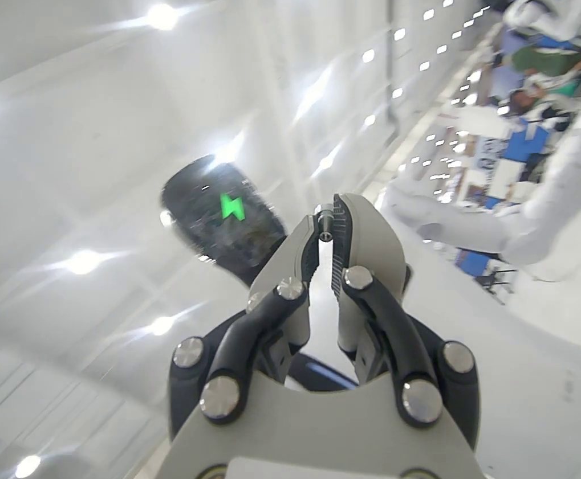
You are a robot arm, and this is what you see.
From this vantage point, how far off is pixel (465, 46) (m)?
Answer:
About 5.894 metres
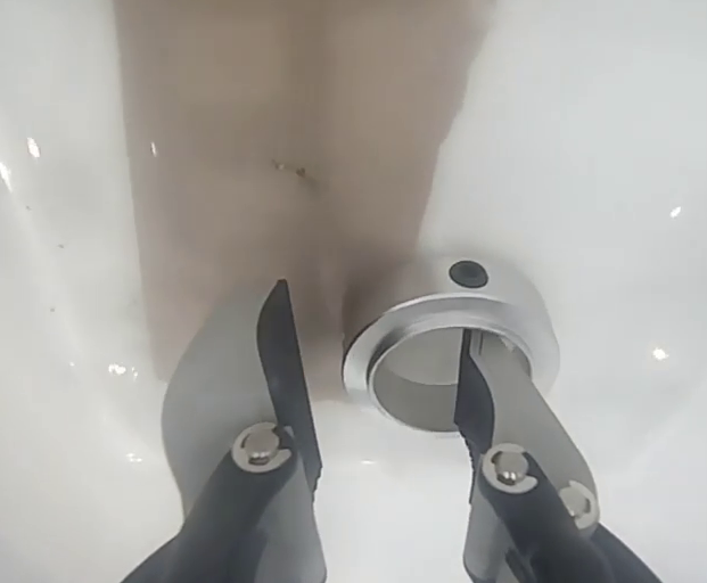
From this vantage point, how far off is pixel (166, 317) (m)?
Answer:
About 0.137 metres
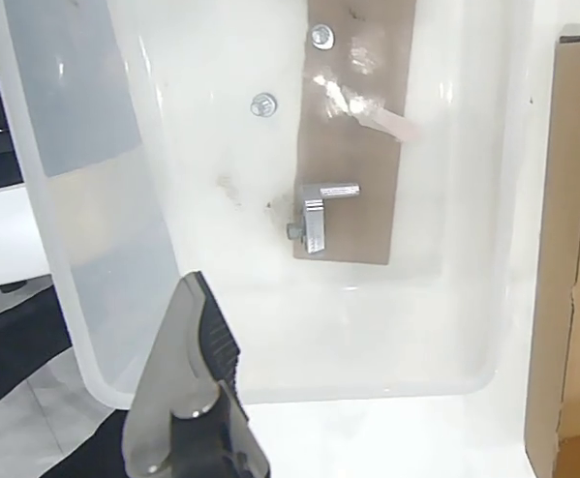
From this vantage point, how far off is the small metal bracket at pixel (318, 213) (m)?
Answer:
About 0.295 metres
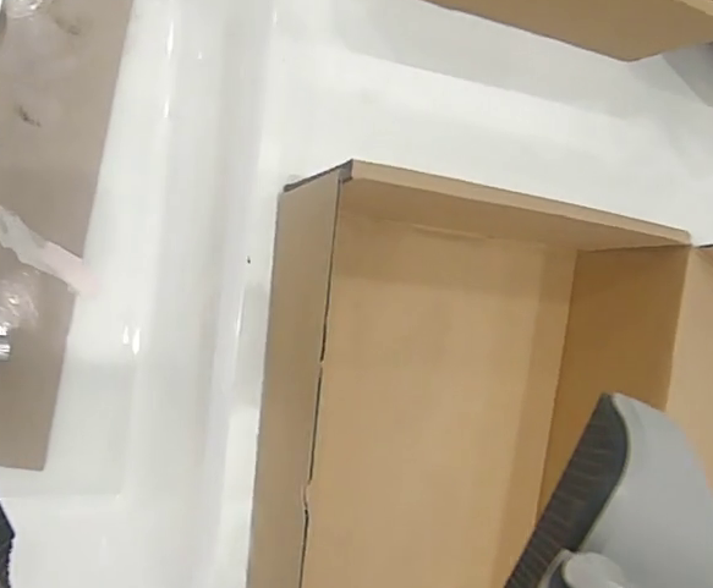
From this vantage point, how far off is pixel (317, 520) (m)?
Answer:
About 0.310 metres
